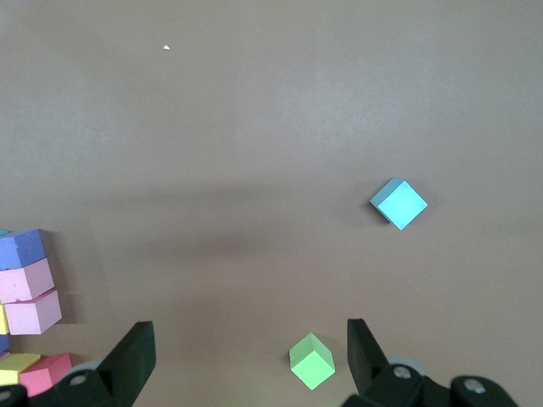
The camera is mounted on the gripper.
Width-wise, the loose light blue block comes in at 3 inches.
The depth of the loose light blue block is 21 inches.
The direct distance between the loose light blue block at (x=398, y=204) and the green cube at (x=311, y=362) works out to 13 inches.
